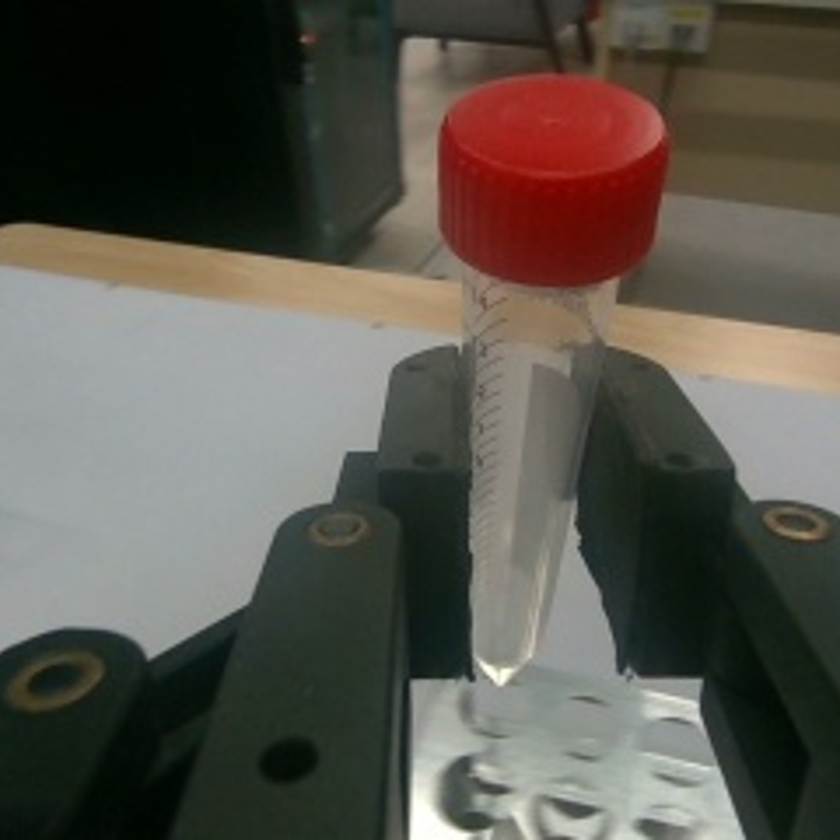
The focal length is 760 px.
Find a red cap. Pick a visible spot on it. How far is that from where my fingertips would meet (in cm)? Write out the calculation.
Where the fingertips would meet: at (528, 464), depth ≈ 11.2 cm
Red cap: at (554, 145), depth ≈ 6.4 cm
Forward = object depth - fingertip depth = 6.4 - 11.2 = -4.8 cm
Right of the fingertips ≈ -0.2 cm
Down from the fingertips ≈ -3.0 cm
Straight-line distance = sqrt(forward^2 + right^2 + down^2) = sqrt((-4.8)^2 + (-0.2)^2 + (-3.0)^2) = 5.7 cm
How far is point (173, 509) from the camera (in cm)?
35.7
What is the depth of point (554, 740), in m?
0.19
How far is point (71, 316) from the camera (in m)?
0.49
